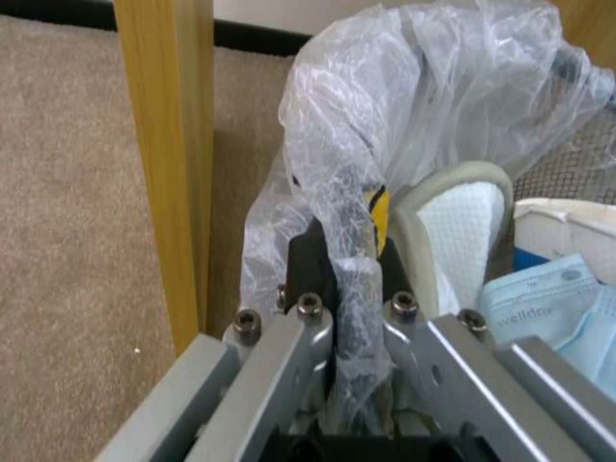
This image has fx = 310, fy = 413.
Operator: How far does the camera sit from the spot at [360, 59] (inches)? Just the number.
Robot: 4.8
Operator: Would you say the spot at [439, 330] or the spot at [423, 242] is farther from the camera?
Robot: spot at [423, 242]
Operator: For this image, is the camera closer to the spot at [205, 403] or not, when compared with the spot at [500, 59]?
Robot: Yes
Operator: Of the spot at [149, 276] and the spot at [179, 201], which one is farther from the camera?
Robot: spot at [149, 276]
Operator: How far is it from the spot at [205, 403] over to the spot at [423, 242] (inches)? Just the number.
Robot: 4.7
